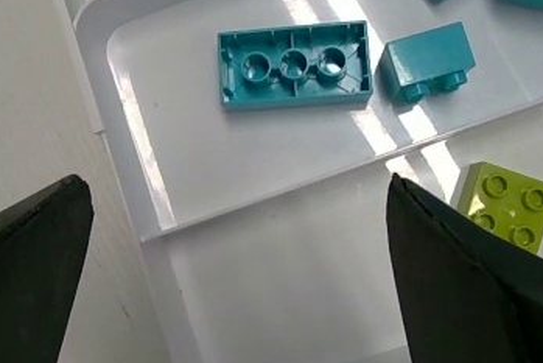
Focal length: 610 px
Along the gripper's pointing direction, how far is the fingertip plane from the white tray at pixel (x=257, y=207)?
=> 6.3 centimetres
